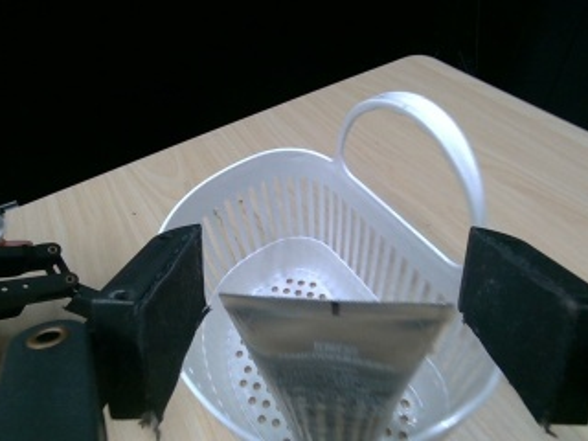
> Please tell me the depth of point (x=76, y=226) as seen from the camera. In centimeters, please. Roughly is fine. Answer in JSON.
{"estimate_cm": 34}
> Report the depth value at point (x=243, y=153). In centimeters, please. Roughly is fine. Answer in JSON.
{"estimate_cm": 39}
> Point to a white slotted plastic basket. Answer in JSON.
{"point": [291, 212]}
